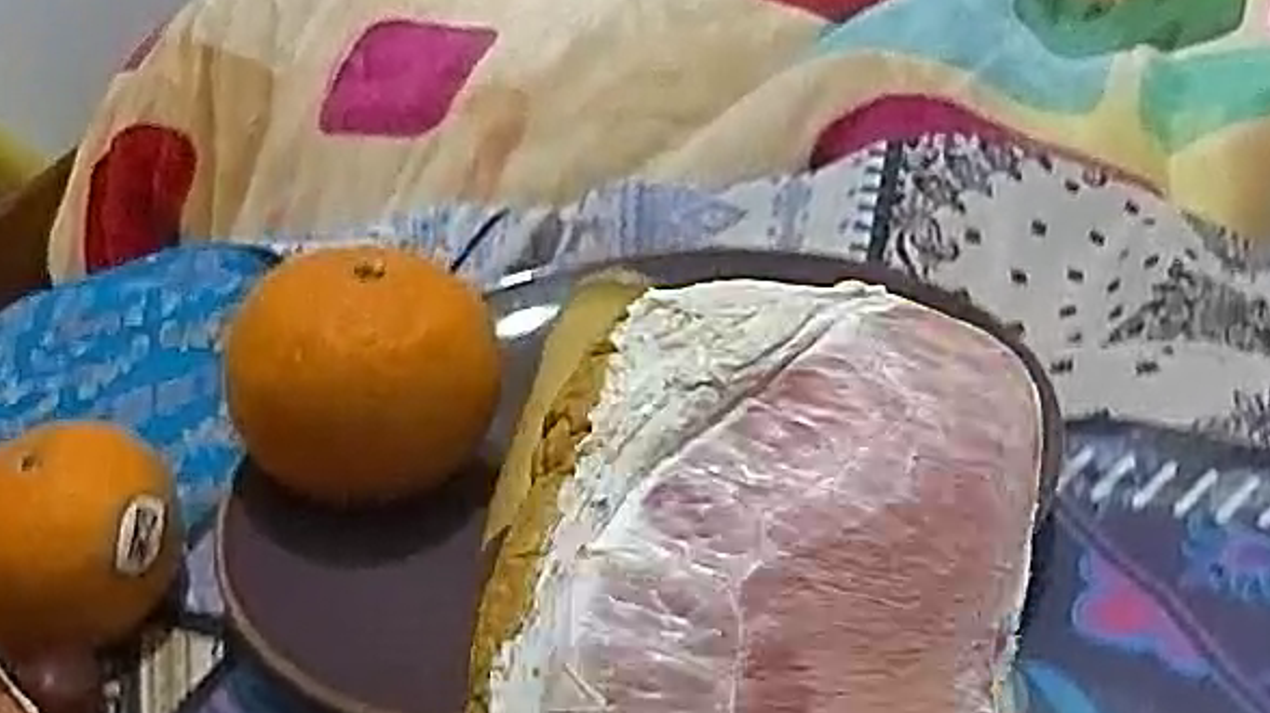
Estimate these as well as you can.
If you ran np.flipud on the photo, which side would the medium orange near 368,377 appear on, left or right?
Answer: left
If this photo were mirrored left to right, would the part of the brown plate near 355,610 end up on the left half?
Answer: no
